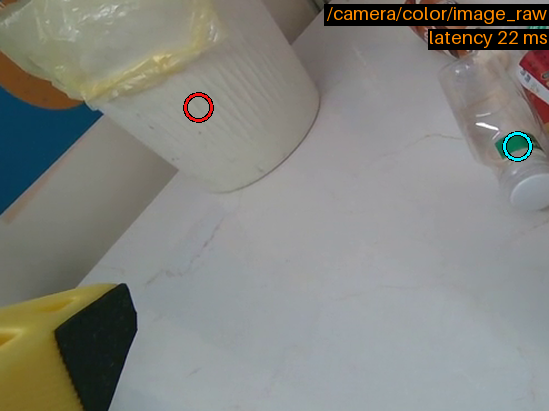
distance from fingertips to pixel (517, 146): 269 mm.
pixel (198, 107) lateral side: Left.
